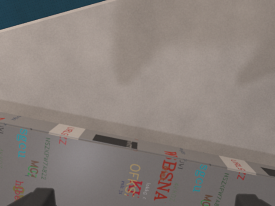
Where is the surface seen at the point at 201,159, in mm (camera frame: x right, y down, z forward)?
(40, 36, 131)

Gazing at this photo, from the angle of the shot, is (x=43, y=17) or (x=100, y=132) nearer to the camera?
(x=100, y=132)

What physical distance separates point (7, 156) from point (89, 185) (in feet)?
0.18

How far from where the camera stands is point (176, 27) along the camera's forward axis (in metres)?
0.12

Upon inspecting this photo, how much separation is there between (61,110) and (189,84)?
8.6 cm

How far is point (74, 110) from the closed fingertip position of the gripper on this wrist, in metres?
0.08

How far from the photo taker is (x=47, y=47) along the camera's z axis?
13.0 centimetres

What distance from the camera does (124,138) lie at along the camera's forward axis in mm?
138

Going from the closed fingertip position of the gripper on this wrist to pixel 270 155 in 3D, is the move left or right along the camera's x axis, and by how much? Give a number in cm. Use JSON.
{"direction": "right", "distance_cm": 8.8}

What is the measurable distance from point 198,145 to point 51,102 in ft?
0.34

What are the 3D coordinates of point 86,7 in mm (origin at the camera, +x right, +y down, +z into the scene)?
(-31, -57, 125)

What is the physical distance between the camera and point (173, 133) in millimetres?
140

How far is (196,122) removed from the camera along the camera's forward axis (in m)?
0.14

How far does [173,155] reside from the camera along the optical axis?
0.422 ft

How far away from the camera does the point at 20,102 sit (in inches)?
5.44

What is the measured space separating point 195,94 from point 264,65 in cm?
4.5

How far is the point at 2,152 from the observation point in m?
0.13

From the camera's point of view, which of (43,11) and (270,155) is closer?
(270,155)

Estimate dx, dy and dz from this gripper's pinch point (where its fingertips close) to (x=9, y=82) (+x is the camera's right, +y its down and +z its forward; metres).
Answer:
(-0.085, -0.048, 0.062)

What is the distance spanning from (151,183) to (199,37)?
9.5cm

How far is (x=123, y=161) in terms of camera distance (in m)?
0.13

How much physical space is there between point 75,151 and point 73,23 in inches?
3.07

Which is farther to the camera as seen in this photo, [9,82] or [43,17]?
[43,17]

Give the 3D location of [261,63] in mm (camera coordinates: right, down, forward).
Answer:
(77, -25, 128)
